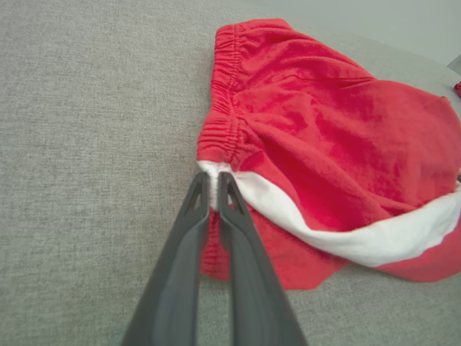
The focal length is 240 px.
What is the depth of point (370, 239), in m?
0.117
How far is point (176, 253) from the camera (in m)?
0.065
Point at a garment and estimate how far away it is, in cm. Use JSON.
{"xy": [334, 141], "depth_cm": 16.0}
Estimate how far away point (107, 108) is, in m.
0.144
